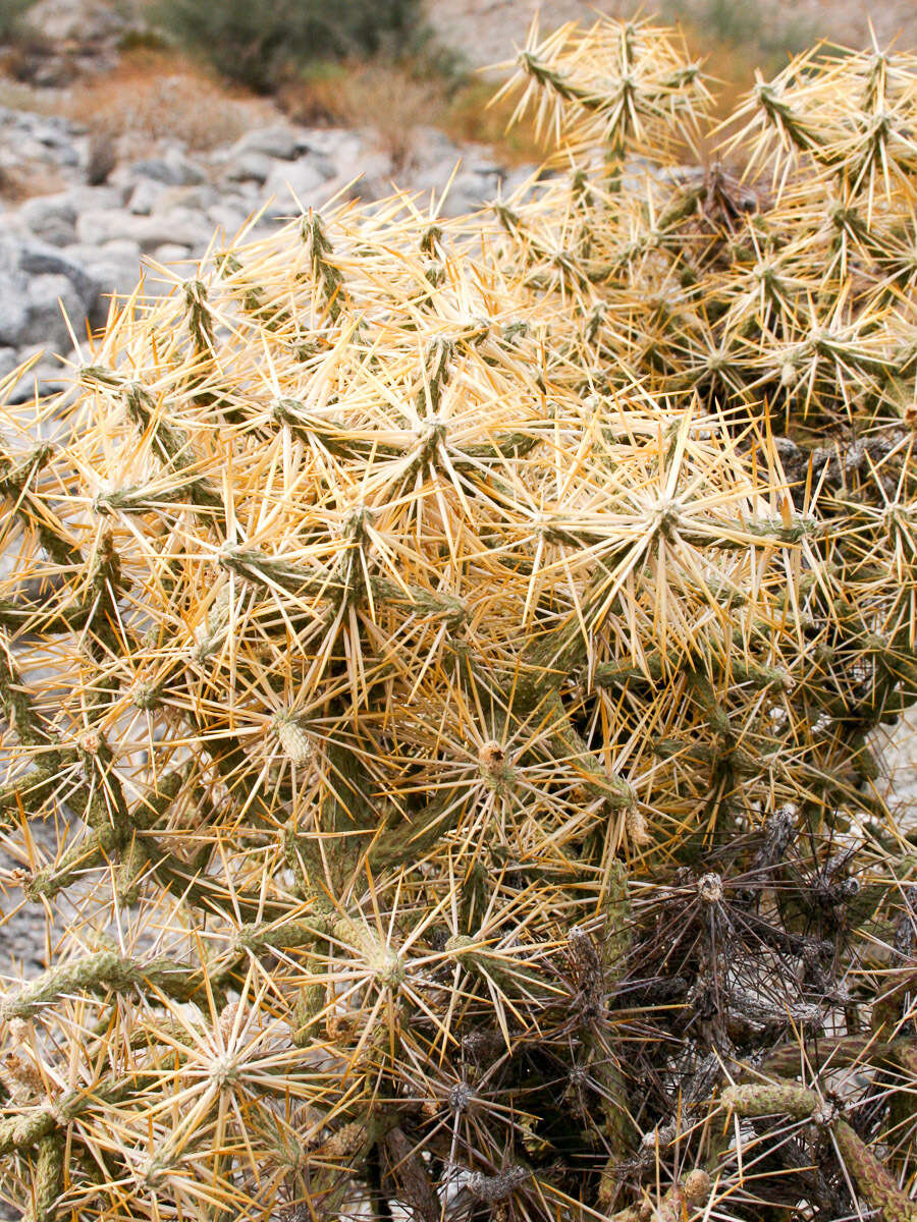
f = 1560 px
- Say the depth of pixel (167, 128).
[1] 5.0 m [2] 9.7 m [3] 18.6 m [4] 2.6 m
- 1
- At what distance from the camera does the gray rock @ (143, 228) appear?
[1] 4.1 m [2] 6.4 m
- 1
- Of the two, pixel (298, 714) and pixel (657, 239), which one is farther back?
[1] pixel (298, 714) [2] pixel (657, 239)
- 2
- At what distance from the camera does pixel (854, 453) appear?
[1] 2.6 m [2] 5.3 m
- 1
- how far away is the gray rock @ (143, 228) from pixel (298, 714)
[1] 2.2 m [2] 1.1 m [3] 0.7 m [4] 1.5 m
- 1
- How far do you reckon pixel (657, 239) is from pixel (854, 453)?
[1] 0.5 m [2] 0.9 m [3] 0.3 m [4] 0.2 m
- 1
